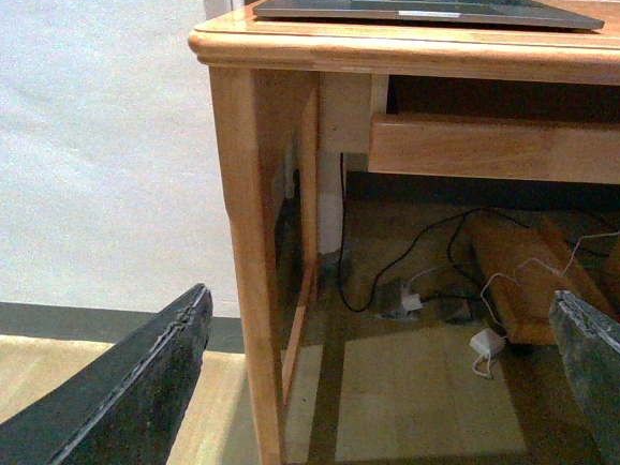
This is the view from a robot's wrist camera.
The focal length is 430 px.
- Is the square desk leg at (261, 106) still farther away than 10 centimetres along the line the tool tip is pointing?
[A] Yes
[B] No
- [A] Yes
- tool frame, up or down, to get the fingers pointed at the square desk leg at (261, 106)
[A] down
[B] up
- [A] down
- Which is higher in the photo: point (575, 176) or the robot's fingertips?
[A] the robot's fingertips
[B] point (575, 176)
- [B] point (575, 176)
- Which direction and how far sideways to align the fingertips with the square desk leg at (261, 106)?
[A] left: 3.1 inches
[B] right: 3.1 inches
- [A] left: 3.1 inches
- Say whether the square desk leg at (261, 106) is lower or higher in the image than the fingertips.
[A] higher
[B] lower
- [A] higher
